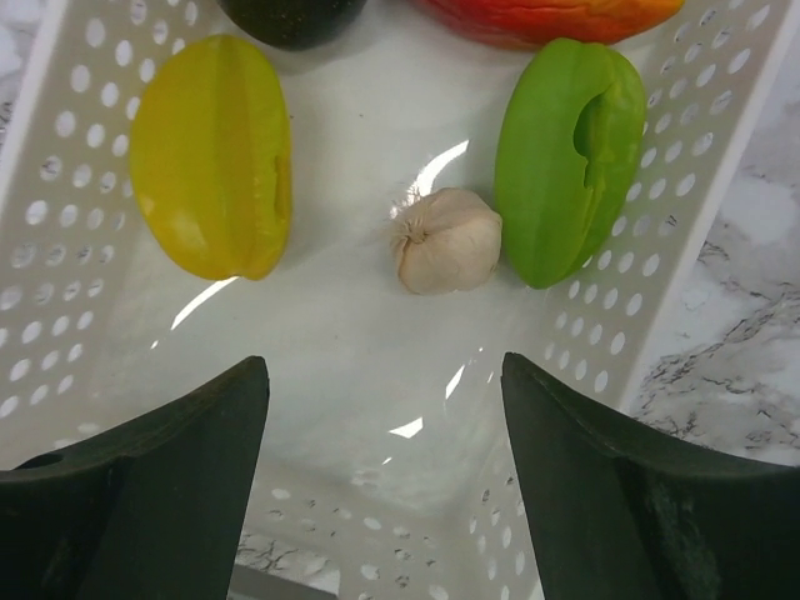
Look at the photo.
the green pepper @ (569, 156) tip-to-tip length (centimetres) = 10
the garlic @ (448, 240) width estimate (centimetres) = 4
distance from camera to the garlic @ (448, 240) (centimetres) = 19
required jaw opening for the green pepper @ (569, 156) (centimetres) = 5
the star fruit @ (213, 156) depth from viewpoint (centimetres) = 18
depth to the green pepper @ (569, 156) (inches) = 7
